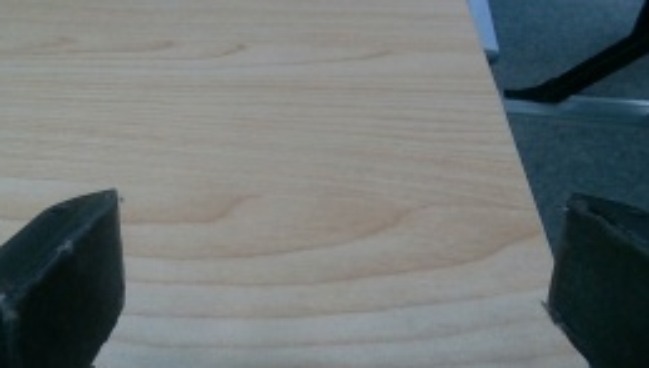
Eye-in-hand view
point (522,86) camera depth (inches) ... 54
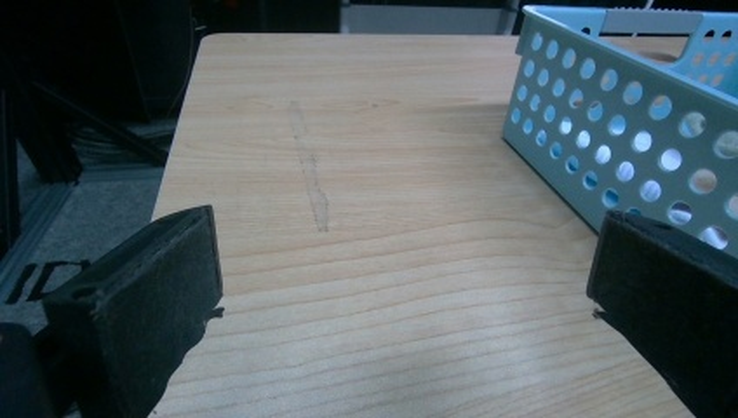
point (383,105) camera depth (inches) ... 12
